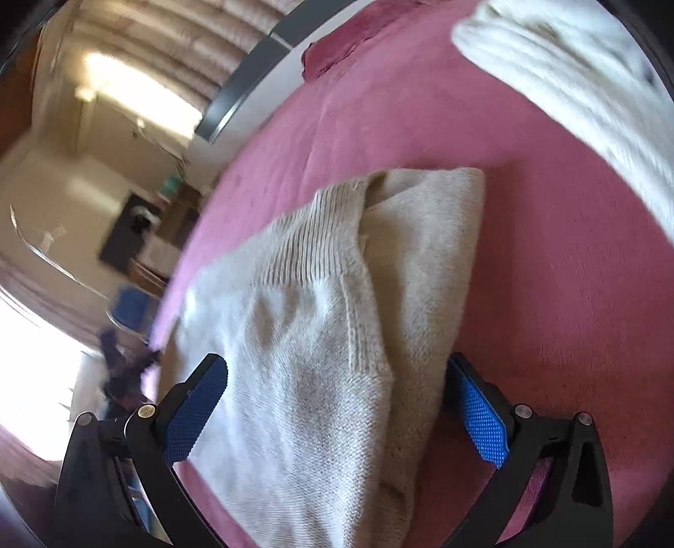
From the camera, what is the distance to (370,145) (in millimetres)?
281

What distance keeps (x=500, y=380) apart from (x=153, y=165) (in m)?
2.991

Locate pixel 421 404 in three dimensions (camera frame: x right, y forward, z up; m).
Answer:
(0.039, 0.107, -0.053)

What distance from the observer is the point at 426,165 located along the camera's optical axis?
0.203m

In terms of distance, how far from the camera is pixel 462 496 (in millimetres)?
85

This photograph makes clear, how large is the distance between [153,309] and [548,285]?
2133mm

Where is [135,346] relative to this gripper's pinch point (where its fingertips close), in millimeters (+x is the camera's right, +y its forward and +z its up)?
(-1612, 1502, -441)

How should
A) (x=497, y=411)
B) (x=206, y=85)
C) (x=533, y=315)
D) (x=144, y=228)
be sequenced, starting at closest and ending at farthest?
(x=497, y=411), (x=533, y=315), (x=206, y=85), (x=144, y=228)

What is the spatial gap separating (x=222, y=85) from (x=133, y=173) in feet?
5.138

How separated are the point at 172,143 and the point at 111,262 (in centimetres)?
127.4

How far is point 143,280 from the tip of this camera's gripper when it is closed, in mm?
2281

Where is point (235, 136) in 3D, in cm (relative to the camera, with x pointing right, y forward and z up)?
(-78.6, 170.6, 118.1)

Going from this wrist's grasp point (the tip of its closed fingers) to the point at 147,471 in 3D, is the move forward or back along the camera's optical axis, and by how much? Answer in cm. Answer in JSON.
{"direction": "back", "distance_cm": 9.1}

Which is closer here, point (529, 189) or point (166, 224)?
point (529, 189)

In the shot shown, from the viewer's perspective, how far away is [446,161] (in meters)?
0.188

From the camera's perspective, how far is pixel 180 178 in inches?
85.11

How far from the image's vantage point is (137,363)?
41.7 cm

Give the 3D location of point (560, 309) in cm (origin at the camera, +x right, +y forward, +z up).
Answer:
(11.2, 9.6, -1.1)

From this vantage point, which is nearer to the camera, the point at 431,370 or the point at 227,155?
the point at 431,370

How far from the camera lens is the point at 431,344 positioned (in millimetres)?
113

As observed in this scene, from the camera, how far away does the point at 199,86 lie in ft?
4.484

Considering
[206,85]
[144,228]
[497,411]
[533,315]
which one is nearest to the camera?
[497,411]

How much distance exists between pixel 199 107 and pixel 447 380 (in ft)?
7.694

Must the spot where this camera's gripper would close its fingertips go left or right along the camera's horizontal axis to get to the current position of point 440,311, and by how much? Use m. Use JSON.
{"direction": "right", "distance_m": 0.048}

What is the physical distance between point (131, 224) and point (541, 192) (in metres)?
2.936

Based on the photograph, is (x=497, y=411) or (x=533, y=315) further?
(x=533, y=315)

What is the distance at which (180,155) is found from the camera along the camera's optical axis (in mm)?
1937
